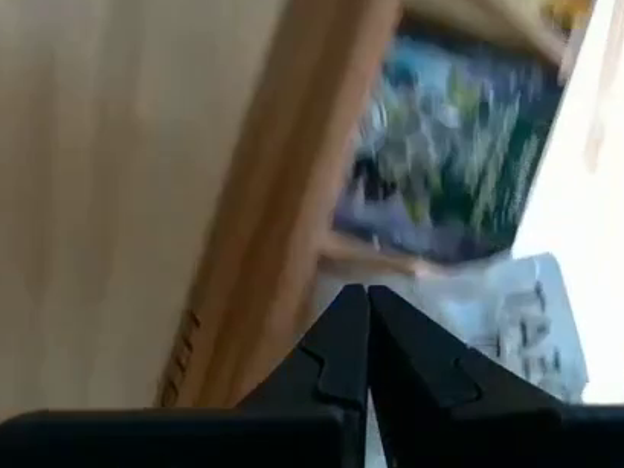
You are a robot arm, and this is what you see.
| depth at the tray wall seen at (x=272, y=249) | 0.127 m |
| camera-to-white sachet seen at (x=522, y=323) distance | 0.123 m |
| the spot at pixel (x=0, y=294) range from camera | 0.128 m |
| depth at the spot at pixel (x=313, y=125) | 0.126 m |
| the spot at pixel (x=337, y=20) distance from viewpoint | 0.130 m |
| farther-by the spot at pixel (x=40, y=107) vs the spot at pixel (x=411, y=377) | 0.054 m |
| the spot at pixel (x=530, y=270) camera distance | 0.126 m |
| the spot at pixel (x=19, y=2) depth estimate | 0.116 m |
